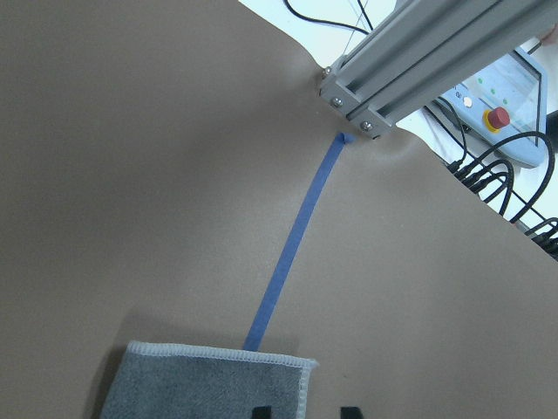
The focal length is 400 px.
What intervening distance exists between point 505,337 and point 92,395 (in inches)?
13.43

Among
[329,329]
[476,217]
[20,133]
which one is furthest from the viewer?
[476,217]

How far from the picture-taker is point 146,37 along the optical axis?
275 mm

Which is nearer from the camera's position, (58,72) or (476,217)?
(58,72)

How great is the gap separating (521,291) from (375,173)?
0.648 ft

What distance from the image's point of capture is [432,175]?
1.227 ft

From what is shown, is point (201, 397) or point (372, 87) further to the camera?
point (372, 87)

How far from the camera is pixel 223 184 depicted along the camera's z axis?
274 millimetres

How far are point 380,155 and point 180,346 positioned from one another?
22.6 centimetres

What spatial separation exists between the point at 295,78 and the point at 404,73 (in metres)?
0.087

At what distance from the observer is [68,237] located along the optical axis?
22.2 cm

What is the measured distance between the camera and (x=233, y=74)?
0.985ft

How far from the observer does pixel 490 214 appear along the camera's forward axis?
1.316 ft

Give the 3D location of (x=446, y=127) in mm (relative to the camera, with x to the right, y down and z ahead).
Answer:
(234, -116, 565)

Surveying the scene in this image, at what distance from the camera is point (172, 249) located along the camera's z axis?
0.810 feet

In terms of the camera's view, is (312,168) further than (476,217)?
No

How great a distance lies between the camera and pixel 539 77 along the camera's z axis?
68.6 cm

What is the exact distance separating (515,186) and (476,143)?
0.282ft

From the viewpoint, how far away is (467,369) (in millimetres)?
335

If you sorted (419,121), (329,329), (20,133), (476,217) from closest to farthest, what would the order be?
(20,133) < (329,329) < (476,217) < (419,121)

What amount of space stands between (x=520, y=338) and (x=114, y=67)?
40.9cm

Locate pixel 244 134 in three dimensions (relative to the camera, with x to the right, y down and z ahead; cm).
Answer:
(-2.5, -5.5, 29.2)

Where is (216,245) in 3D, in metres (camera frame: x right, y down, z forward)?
(-0.040, 0.022, 0.261)
